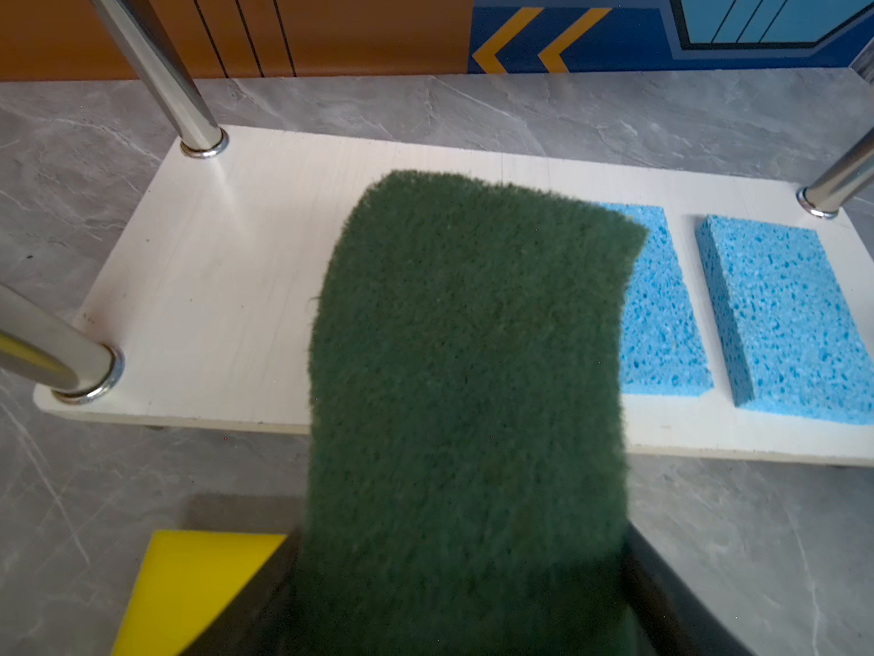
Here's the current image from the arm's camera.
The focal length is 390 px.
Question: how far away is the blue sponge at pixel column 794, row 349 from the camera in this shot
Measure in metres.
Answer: 0.218

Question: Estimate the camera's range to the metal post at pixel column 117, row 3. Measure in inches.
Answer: 7.7

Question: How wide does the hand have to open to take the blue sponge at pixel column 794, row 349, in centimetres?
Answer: 8.1

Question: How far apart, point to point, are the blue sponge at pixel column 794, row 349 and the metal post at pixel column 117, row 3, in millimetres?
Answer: 398

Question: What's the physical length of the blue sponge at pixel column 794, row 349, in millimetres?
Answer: 121

